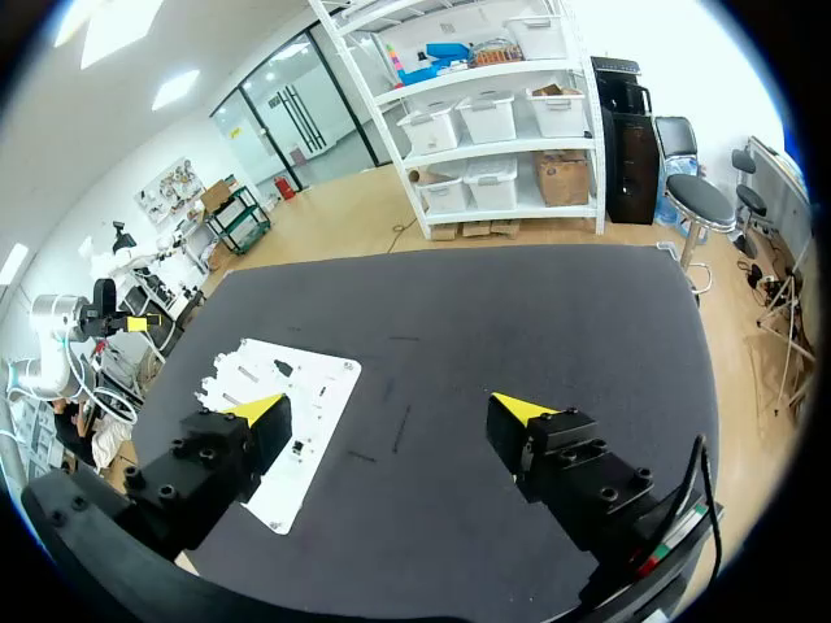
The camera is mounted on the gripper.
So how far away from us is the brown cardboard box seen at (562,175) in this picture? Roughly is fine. Depth: 1079 millimetres.
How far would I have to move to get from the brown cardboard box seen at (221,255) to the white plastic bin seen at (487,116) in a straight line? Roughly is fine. approx 3353 millimetres
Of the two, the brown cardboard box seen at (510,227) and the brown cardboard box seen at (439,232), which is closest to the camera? The brown cardboard box seen at (510,227), it seems.
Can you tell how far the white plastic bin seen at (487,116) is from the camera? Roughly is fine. Roughly 1002 millimetres from the viewpoint.
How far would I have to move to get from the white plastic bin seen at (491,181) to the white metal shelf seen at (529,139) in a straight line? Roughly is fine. Roughly 307 millimetres.
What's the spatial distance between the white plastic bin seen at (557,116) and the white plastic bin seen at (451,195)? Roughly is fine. Estimated: 737 millimetres.
